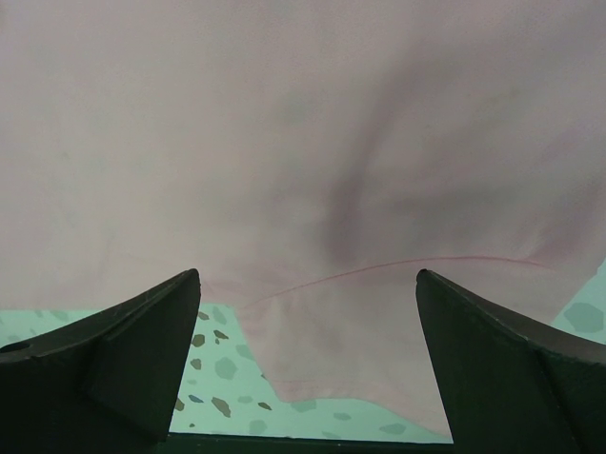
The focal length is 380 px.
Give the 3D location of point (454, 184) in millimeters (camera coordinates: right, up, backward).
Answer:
(68, 19, -167)

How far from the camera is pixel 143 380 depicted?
0.099 meters

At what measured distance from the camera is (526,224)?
166 mm

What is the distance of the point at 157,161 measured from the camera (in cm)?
20.1

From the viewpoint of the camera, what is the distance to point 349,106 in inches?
6.47

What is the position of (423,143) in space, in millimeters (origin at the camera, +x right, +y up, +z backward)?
(53, 37, -163)

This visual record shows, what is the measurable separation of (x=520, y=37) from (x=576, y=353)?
12.4 centimetres

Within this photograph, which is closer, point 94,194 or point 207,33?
point 207,33

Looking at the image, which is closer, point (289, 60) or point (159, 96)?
point (289, 60)

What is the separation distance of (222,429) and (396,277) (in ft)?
0.639

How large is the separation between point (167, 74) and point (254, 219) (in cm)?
8.2

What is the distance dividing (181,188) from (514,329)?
0.564 feet

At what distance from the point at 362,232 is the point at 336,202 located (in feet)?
0.067

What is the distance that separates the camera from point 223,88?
0.576 feet

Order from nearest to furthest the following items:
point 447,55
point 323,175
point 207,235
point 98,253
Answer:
point 447,55
point 323,175
point 207,235
point 98,253

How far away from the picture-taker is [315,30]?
0.156m

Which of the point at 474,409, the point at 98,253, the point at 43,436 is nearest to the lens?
the point at 43,436

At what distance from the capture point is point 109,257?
239 mm

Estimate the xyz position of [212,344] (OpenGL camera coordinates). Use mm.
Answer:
(-60, -78, -249)

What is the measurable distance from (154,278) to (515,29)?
22.6 cm

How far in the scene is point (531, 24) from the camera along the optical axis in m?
0.136

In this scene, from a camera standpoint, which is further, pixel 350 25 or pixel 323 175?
pixel 323 175

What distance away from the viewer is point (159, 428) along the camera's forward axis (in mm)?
109
